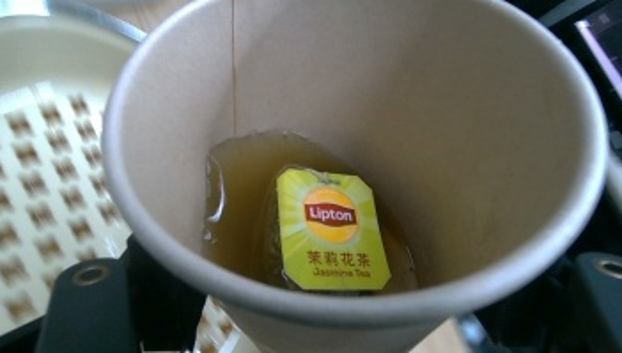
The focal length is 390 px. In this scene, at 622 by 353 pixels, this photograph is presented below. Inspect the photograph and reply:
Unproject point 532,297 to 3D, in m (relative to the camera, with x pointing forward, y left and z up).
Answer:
(0.074, -0.041, -0.023)

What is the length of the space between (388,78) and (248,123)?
40 millimetres

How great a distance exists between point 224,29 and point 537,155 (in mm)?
68

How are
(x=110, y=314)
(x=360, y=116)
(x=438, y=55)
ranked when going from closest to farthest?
1. (x=110, y=314)
2. (x=438, y=55)
3. (x=360, y=116)

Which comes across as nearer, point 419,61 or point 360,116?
point 419,61

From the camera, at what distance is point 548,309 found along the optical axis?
7.4 cm

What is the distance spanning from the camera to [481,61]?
81 millimetres

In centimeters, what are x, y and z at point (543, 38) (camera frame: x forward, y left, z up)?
(6.9, -4.1, 2.5)

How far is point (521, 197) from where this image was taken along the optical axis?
0.241 feet

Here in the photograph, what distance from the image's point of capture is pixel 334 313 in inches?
1.67

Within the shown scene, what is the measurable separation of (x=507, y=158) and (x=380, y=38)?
40 mm

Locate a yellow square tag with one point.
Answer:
(332, 227)

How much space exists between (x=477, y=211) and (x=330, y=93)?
49mm

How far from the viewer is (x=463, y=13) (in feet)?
0.26

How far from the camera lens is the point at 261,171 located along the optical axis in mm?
110

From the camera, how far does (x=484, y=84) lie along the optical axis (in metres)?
0.08

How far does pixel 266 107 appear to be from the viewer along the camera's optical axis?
0.11m

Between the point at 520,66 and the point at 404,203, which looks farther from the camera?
the point at 404,203
